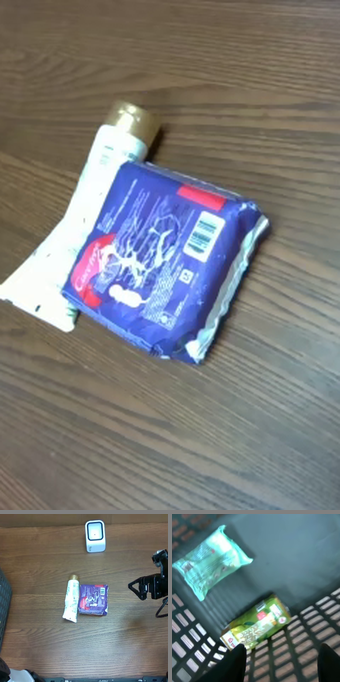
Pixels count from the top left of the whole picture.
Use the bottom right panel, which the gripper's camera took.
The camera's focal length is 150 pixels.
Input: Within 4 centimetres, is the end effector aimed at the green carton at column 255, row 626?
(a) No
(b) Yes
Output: a
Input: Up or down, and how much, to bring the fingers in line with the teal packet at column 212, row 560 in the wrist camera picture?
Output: Up: 1.4 centimetres
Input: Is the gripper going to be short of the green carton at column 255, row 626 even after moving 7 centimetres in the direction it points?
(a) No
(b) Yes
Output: b
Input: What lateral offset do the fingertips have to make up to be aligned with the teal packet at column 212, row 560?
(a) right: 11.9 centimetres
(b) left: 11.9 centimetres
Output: b
